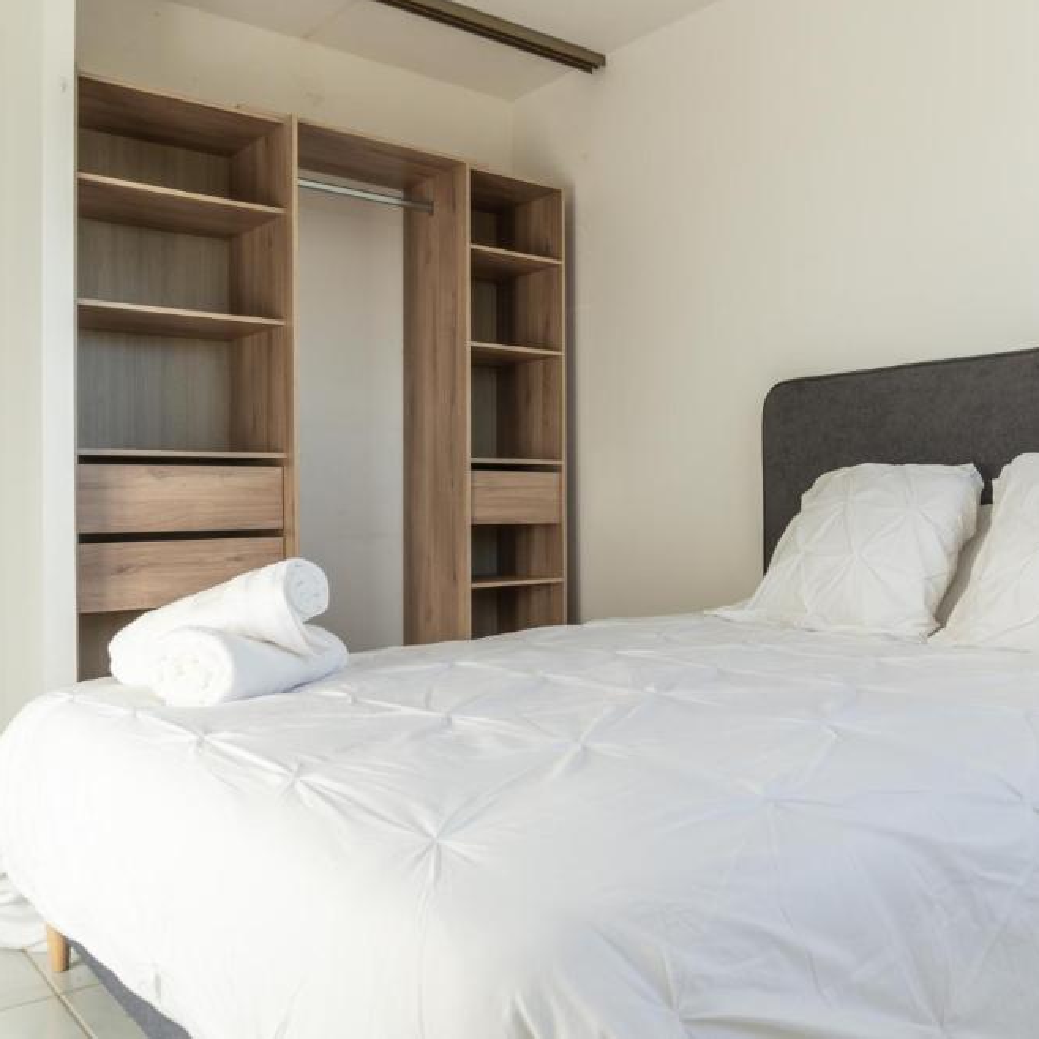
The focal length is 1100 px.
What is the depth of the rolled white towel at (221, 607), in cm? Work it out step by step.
Opposite edges: (110, 641), (330, 599)
Actual span ≈ 39.7 cm
Span in the image = √((330 - 110)² + (641 - 599)²) = 224 px
Distance = focal length · actual span / span in the image = 1100 · 39.7 / 224 = 195.0 cm
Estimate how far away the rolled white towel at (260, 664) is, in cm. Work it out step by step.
Opposite edges: (147, 669), (346, 663)
Actual span ≈ 33.0 cm
Span in the image = √((346 - 147)² + (669 - 663)²) = 199 px
Distance = focal length · actual span / span in the image = 1100 · 33.0 / 199 = 182.4 cm
